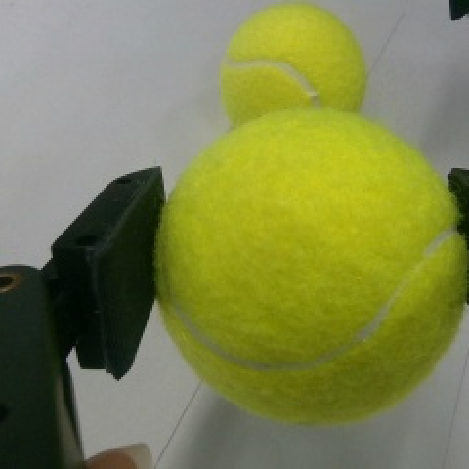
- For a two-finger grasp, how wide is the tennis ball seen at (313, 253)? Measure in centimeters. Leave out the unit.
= 6.7
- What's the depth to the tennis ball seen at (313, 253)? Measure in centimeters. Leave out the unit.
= 7.8
